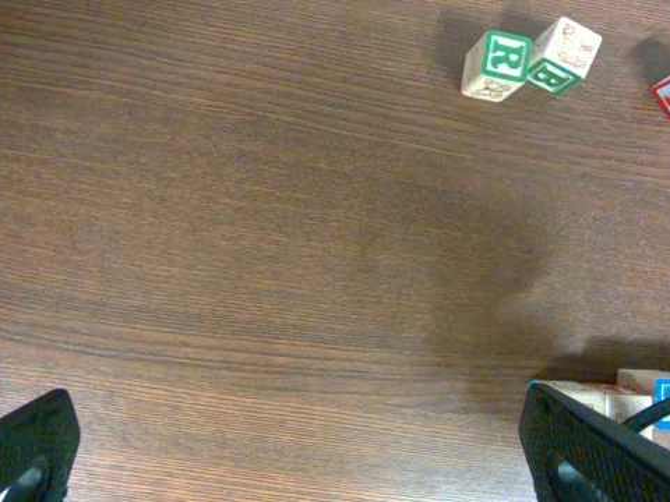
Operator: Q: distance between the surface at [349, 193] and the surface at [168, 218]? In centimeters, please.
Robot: 11.8 cm
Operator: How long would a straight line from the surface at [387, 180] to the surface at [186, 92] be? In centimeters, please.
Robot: 14.4 cm
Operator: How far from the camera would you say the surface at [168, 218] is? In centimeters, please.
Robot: 28.2 cm
